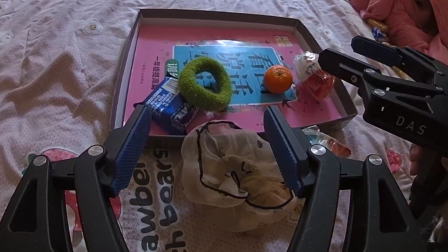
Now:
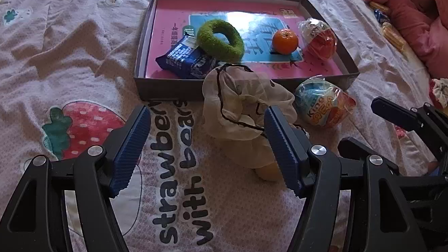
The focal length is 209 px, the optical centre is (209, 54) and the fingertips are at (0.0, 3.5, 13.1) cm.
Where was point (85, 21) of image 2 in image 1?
[61, 54]
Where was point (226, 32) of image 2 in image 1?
[213, 71]
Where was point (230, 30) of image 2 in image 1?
[217, 69]
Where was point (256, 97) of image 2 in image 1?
[242, 158]
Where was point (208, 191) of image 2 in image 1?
[190, 245]
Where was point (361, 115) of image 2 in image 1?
[356, 158]
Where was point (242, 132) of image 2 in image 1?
[224, 199]
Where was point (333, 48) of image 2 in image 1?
[330, 85]
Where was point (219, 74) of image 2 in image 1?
[199, 136]
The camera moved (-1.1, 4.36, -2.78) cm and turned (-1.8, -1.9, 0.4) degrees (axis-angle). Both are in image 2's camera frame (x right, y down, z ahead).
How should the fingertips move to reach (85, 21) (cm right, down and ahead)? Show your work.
Same point in image 1: (61, 54)
Lens distortion: too large to triangulate
Depth ~ 27.4 cm
Right of the camera ~ -18.8 cm
Down from the camera ~ -5.0 cm
From the fingertips = (right, down, depth) - fingertips = (-18.8, -5.0, 27.4) - (0.0, 3.5, 13.1) = (-18.8, -8.5, 14.3) cm
Would the fingertips close on that exact spot? no
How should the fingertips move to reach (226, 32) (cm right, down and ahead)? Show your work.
Same point in image 1: (213, 71)
Lens distortion: small
Corrected for the turn = (213, 71) rotated by (1.8, 1.9, -0.4) degrees = (220, 64)
Parallax in y = 64 - 32 = 32 px
Pixels from centre = 64 - 54 = 10 px
Depth = (focal length * move down - pixels from centre * move ahead) / parallax = (209 * 4.36 - 10 * (-2.78)) / 32 = (911.24 - (-27.8)) / 32 = 939.04 / 32 = 29.3 cm
Right of the camera = (x - centre x) * depth / focal length = (226 - 209) * 29.3 / 209 = 2.4 cm
Down from the camera = (y - centre y) * depth / focal length = (32 - 54) * 29.3 / 209 = -3.1 cm
From the fingertips = (right, down, depth) - fingertips = (2.4, -3.1, 29.3) - (0.0, 3.5, 13.1) = (2.4, -6.6, 16.2) cm
Would the fingertips close on that exact spot? no
